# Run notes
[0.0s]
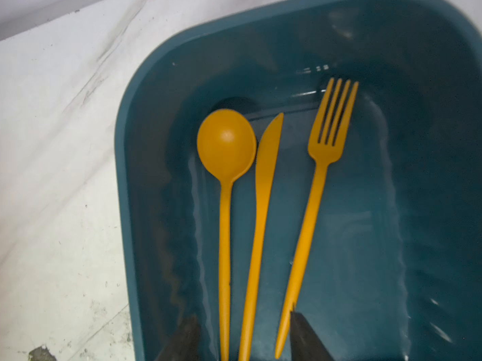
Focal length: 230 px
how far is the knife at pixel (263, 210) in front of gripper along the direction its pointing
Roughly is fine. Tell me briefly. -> Still 0.08m.
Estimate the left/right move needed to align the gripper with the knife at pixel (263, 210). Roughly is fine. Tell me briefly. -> Something like 0.02m to the right.
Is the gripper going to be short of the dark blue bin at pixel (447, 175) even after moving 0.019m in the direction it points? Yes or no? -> yes
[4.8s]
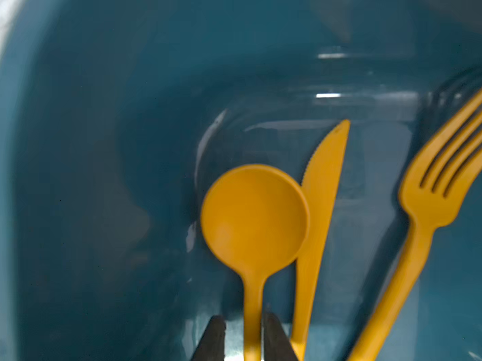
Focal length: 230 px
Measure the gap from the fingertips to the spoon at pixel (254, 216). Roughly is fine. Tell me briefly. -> About 0.05m.
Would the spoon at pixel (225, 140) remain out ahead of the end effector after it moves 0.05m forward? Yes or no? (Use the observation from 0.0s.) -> yes
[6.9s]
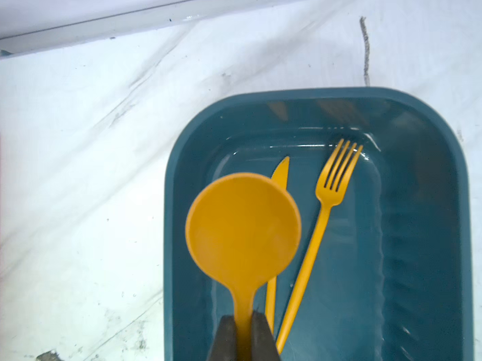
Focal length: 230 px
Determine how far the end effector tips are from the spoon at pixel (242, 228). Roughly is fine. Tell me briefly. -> My estimate: 0.04m.
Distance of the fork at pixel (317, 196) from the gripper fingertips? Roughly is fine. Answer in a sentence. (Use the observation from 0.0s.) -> That's about 0.09m.
